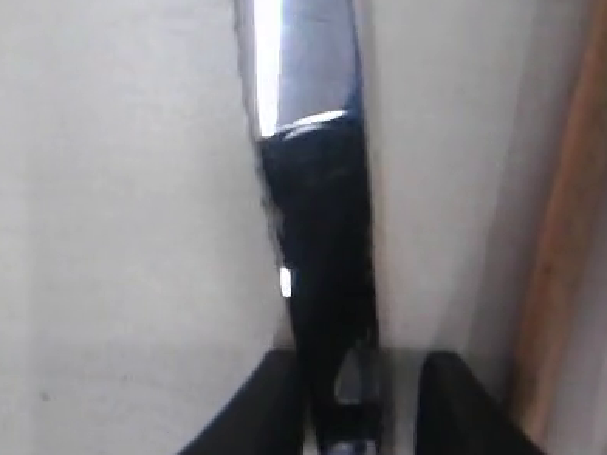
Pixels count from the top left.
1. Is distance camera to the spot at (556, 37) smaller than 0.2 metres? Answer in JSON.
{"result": true}
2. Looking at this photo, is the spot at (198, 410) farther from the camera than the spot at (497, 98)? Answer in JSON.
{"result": true}
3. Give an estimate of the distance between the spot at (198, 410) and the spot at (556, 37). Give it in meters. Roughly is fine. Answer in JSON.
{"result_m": 0.08}
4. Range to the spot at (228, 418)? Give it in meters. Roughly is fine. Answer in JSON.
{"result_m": 0.09}
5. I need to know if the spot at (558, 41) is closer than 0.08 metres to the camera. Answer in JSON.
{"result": false}
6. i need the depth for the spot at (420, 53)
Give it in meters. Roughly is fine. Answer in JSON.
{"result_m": 0.10}
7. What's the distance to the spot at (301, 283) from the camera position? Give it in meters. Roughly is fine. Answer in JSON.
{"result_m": 0.11}
